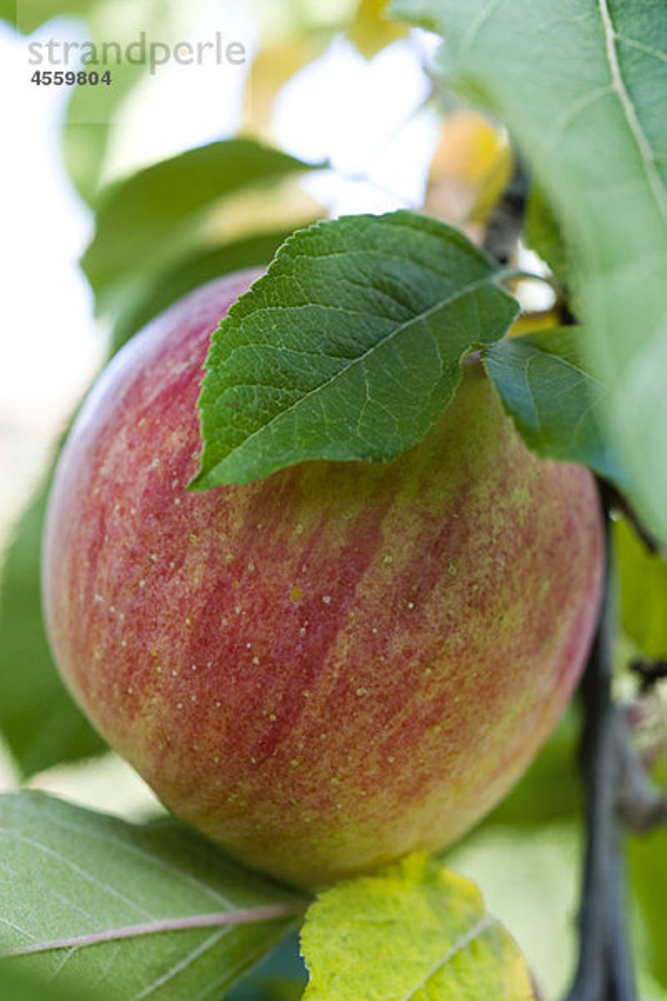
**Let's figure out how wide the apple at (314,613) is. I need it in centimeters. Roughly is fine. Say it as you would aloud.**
Eight centimetres.

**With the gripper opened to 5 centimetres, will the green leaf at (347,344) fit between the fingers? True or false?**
True.

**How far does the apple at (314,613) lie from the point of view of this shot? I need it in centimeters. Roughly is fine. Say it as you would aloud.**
Twenty-two centimetres.

